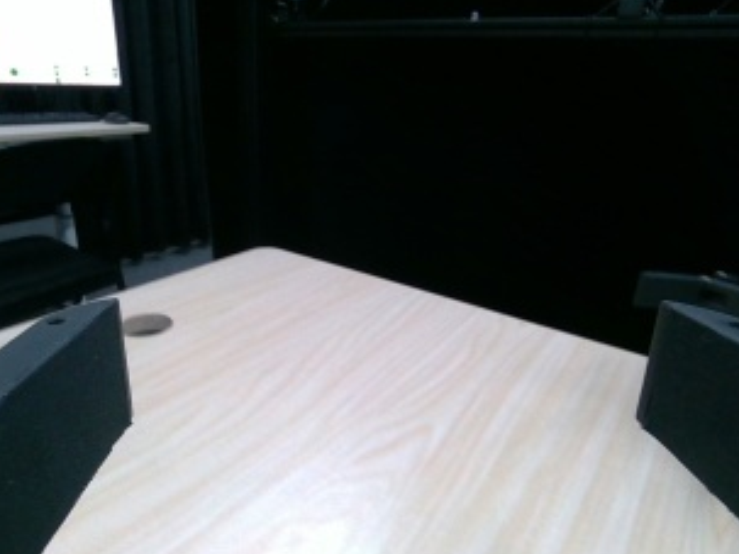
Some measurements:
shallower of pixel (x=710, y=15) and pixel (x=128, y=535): pixel (x=128, y=535)
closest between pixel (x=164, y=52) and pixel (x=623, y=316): pixel (x=623, y=316)
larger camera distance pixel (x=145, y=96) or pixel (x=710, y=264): pixel (x=145, y=96)
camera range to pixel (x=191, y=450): 333mm
